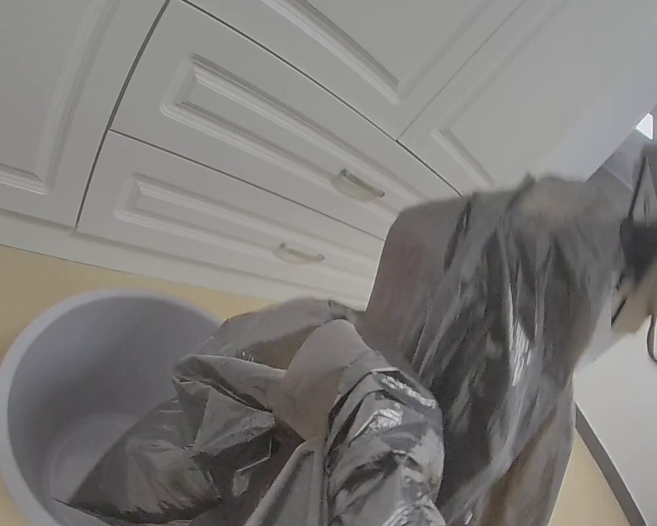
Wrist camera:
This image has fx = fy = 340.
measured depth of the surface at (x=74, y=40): 0.28 m
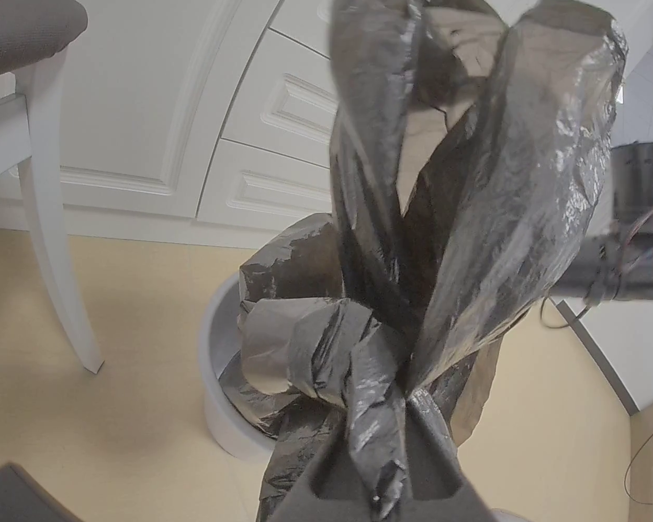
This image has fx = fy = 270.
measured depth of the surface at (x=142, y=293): 0.46 m
